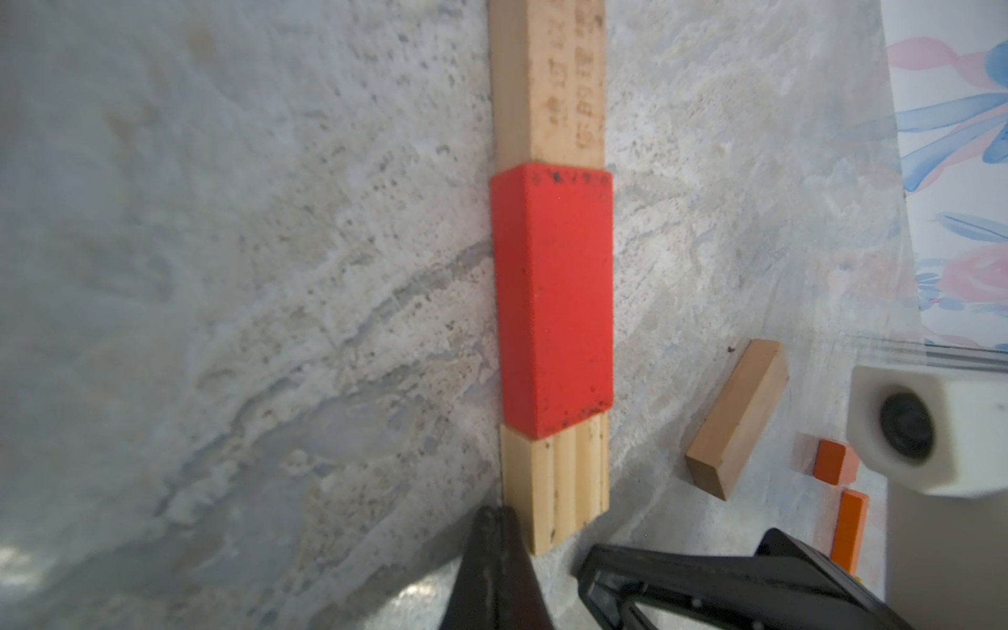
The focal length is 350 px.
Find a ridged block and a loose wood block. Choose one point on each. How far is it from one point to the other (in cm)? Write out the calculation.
Ridged block: pixel (561, 480), depth ~ 8.9 cm
Loose wood block: pixel (736, 419), depth ~ 15.4 cm
Difference in the image plane ~ 8.8 cm
Depth difference = 15.4 - 8.9 = 6.5 cm
Distance = sqrt(difference in the image plane**2 + depth difference**2) = sqrt(8.8**2 + 6.5**2) = 10.9 cm
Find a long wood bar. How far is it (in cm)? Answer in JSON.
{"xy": [548, 82], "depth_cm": 7.3}
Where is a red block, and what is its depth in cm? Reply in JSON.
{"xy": [553, 300], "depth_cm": 8.0}
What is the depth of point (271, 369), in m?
0.064
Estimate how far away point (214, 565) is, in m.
0.063
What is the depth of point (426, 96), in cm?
7.4
